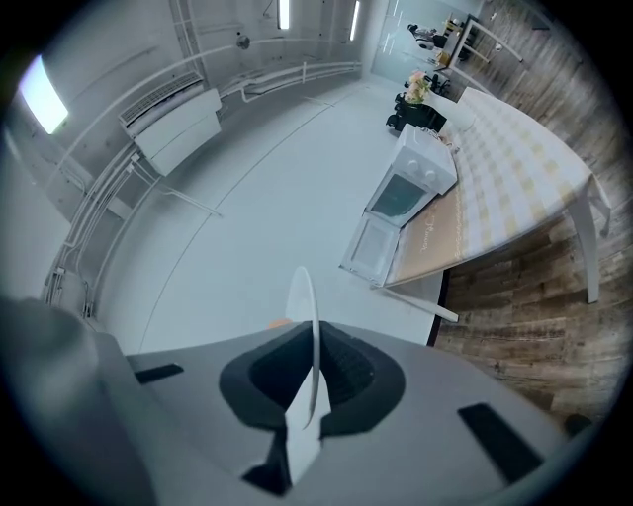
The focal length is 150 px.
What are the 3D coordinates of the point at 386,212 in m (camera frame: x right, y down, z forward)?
(0.418, -0.209, 0.825)

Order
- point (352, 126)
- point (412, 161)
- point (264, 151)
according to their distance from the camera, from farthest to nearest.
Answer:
point (352, 126), point (264, 151), point (412, 161)

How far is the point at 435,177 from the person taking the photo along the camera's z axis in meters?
0.437

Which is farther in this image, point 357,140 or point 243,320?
point 357,140

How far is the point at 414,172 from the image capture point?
0.474m

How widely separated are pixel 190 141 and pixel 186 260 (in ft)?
4.096

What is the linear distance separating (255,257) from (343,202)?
857 mm

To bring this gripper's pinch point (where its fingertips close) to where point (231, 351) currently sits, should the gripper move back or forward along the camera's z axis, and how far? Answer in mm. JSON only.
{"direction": "back", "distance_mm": 49}

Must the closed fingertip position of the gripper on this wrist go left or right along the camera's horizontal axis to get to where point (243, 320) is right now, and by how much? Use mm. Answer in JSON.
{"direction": "left", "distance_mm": 478}

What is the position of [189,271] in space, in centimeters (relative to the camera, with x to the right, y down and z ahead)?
(-100.0, 18.3, 98.6)

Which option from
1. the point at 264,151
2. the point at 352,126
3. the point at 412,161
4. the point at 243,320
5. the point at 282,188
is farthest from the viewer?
the point at 352,126

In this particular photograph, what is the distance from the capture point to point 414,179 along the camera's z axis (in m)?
0.515

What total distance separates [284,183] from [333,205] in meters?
0.499

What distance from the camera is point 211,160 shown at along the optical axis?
1400mm

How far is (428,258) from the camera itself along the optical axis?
0.465 m

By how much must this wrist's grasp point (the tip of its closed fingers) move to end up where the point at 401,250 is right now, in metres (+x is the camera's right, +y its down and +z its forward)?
(0.456, -0.042, 0.617)

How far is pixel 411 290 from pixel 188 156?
2867 mm

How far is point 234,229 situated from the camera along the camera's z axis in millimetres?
1123

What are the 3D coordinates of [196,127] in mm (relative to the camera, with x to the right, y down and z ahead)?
(-1238, -1258, 1058)

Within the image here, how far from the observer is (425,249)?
20.01 inches

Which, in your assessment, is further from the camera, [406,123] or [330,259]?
[406,123]

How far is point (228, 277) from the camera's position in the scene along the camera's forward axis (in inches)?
39.34

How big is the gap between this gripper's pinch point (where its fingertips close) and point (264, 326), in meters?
0.989

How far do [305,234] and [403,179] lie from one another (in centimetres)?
76.7

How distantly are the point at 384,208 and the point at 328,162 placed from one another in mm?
954

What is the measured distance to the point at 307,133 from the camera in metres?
1.600
